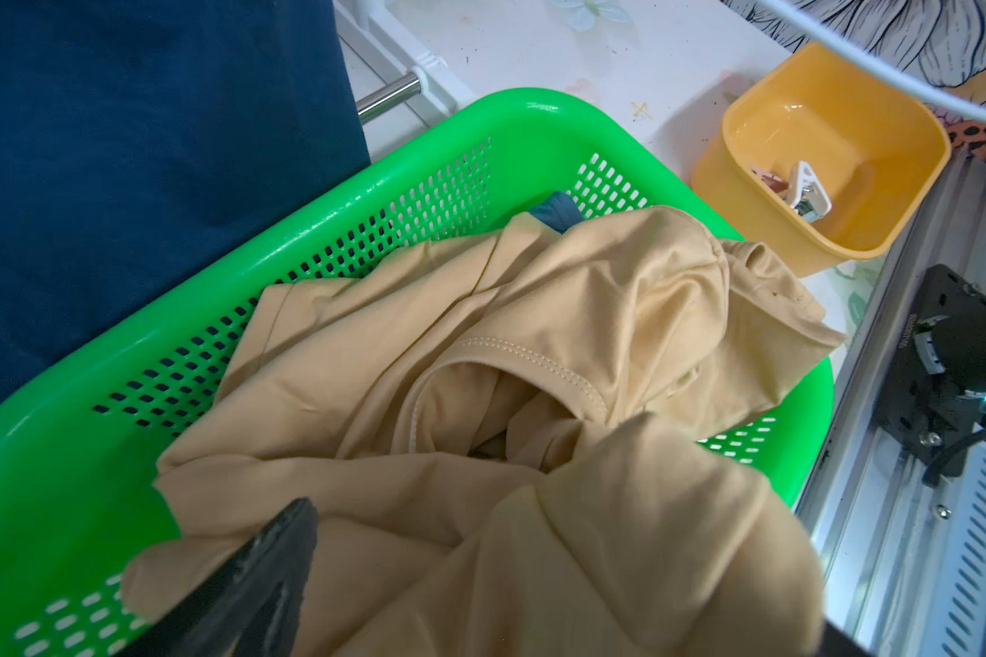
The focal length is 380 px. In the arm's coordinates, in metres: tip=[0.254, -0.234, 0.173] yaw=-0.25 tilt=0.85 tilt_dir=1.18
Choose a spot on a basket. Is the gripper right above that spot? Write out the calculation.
Basket: at (62, 506)
Spot straight below the gripper: (473, 500)
Error right in the picture ≈ -0.176 m
Error up in the picture ≈ -0.004 m
Picture right, in the arm's axes = (cos(yaw), sin(yaw)) = (cos(-0.25), sin(-0.25)) = (0.969, -0.247)
Picture up, in the arm's axes = (-sin(yaw), cos(yaw)) = (0.247, 0.969)
Move = error right × picture right + error up × picture up = -0.176 × (0.969, -0.247) + (-0.004) × (0.247, 0.969) = (-0.172, 0.040) m
Goal = tip + move = (0.254, -0.234) + (-0.172, 0.040) = (0.082, -0.194) m
Length of the move = √((-0.172)² + 0.040²) = 0.177 m
Lined up (within 0.02 m)? 0.177 ≥ 0.02, so no
